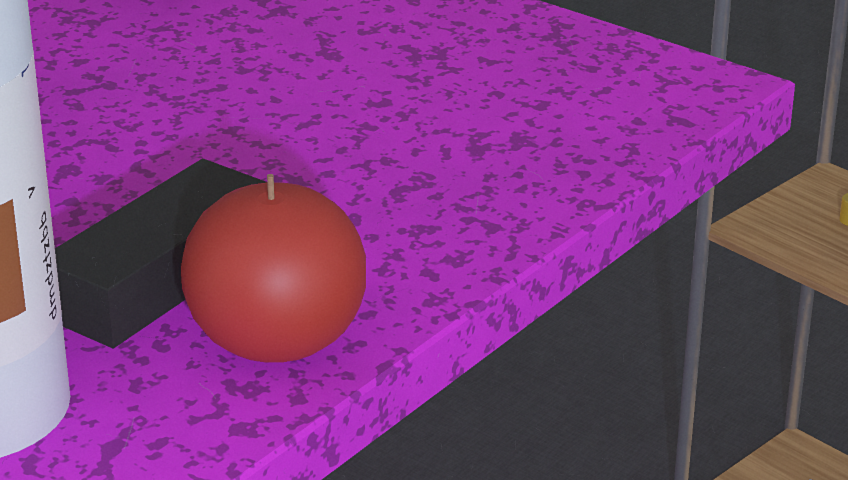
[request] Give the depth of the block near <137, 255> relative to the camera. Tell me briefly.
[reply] The depth is 0.829 m.
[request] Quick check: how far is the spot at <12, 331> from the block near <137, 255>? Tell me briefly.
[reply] Roughly 0.099 m.
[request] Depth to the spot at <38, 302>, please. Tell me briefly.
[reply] It's 0.746 m away.
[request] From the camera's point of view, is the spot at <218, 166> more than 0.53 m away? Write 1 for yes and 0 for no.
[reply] 1
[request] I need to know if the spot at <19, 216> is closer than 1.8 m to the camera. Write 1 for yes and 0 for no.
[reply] 1
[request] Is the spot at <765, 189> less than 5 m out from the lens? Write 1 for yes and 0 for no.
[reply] 1
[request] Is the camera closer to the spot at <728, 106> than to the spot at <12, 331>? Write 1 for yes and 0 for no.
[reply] 0
